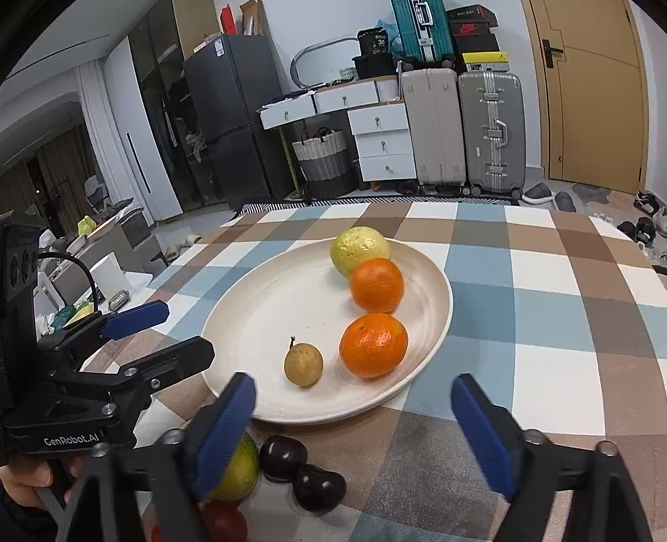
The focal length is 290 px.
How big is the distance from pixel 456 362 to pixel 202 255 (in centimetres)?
41.2

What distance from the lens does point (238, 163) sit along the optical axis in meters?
2.033

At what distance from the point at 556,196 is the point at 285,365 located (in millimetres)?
1575

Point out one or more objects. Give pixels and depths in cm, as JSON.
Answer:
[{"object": "cream plate", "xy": [265, 317], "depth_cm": 24.9}, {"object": "small brown fruit", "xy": [304, 364], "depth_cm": 17.0}, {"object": "yellow-green fruit", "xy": [359, 254], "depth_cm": 23.4}]

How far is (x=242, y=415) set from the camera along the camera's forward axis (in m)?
0.091

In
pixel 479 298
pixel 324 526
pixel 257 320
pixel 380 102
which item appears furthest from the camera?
pixel 380 102

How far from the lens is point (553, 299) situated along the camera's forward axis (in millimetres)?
182

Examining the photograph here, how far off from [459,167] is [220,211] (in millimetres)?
2112

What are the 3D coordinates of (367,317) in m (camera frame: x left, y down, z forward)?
(-0.021, 0.028, 0.170)

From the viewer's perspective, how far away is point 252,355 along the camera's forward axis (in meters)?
0.214

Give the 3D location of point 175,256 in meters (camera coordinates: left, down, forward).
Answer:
(1.112, -0.128, 1.813)

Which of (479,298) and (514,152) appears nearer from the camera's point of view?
(479,298)

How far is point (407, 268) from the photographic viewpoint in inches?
9.57

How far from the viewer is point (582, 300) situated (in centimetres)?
17.0

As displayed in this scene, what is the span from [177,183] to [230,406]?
314.7 centimetres

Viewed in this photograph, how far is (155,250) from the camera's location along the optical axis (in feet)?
5.334

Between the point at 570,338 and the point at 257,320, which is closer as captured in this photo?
the point at 570,338

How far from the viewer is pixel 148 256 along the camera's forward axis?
1.562 m
